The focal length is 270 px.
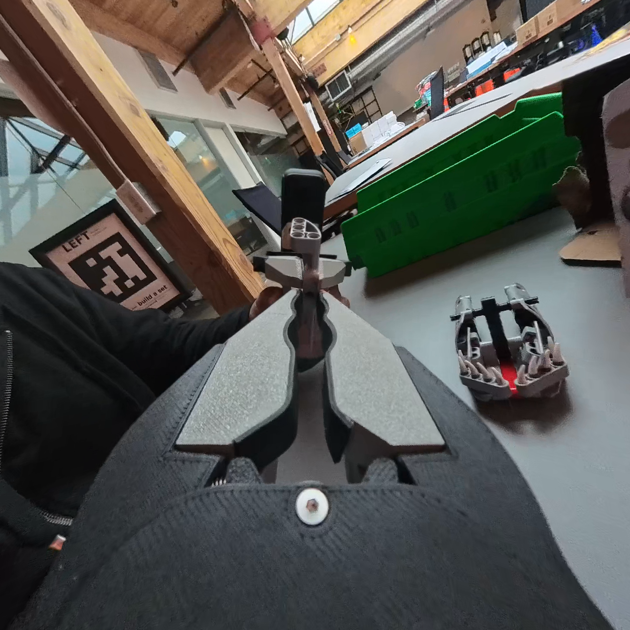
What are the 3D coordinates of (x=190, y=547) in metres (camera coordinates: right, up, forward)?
(-0.020, -0.038, 0.044)

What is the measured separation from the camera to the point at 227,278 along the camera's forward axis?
101.9cm

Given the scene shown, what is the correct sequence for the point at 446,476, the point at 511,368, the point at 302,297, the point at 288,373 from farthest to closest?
1. the point at 511,368
2. the point at 302,297
3. the point at 288,373
4. the point at 446,476

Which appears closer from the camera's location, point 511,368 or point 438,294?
point 511,368

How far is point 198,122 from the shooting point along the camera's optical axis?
12.950 feet

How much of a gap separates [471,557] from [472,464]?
2.1cm

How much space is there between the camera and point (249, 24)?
405.0 centimetres

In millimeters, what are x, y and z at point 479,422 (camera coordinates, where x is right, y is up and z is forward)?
(42, -28, 70)

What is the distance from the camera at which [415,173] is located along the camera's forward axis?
0.511 m

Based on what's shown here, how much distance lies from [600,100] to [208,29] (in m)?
5.703

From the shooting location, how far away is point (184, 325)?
425 millimetres

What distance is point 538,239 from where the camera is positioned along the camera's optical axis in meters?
0.302

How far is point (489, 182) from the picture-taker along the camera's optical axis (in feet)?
1.077

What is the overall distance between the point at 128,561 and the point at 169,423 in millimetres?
29

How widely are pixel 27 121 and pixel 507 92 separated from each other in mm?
3568

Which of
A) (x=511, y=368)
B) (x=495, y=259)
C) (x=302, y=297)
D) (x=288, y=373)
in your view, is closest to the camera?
(x=288, y=373)

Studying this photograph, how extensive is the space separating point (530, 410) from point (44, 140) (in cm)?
394.2

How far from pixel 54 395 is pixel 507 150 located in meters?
0.549

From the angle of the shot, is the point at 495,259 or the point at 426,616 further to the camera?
the point at 495,259

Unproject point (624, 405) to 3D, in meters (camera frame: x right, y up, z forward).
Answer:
(0.165, -0.048, 0.148)

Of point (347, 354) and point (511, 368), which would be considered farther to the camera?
point (511, 368)

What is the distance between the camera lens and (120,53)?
305.0cm

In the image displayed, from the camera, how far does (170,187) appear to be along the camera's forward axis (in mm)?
881
